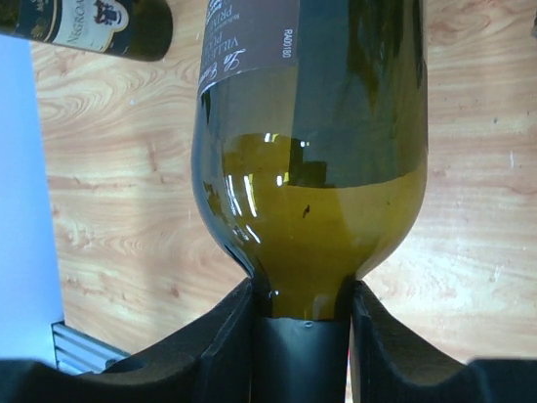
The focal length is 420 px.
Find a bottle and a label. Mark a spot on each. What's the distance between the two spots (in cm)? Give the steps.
Bottle: at (309, 156), depth ≈ 10.8 cm
Label: at (249, 38), depth ≈ 11.1 cm
Gap in the image plane ≈ 3.6 cm
Depth gap = 11.1 - 10.8 = 0.3 cm
Straight-line distance = √(gap in the image plane² + depth gap²) = √(3.6² + 0.3²) = 3.6 cm
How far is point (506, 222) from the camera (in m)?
0.289
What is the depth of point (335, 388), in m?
0.122
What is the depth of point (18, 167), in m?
0.716
